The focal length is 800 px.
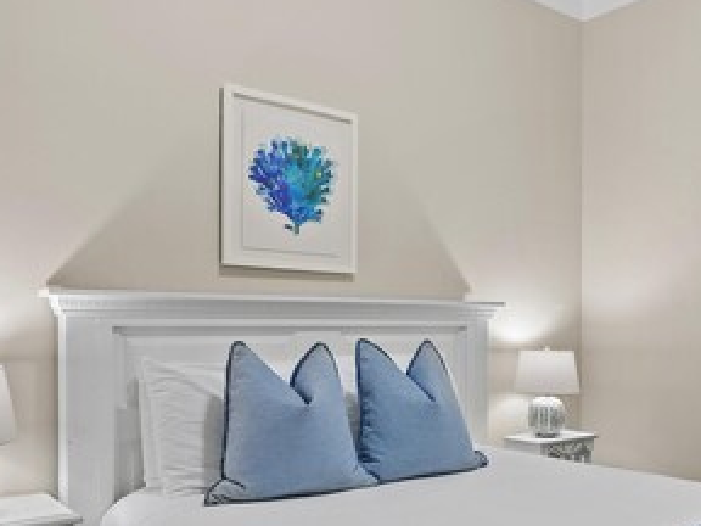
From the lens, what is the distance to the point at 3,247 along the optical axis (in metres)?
2.60

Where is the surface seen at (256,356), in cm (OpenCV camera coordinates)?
(-28, 30, 262)

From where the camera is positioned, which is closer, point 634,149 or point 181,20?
point 181,20

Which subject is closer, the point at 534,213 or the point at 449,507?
the point at 449,507

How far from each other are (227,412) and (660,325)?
214 centimetres

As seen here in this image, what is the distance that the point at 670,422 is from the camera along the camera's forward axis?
348cm

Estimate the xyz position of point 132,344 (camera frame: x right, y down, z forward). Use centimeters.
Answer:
(-66, 27, 269)

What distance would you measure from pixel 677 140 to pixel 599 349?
3.59ft

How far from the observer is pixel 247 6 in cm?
313

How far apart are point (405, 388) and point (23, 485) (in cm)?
116

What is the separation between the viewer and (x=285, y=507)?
2.17 meters

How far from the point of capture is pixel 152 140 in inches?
114

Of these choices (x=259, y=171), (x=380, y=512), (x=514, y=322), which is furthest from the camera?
(x=514, y=322)

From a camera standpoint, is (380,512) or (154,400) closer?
(380,512)

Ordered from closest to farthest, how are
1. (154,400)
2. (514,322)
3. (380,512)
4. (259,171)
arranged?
(380,512) → (154,400) → (259,171) → (514,322)

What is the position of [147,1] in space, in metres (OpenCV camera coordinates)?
(-0.63, -0.84, 2.92)

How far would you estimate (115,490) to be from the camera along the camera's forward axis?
2.58 meters

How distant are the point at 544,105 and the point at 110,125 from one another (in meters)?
2.09

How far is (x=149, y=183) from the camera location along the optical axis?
2.87m

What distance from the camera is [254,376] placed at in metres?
2.46

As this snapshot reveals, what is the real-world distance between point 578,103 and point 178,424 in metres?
2.69

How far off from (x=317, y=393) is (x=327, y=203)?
3.10 feet

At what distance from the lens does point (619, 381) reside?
377 cm
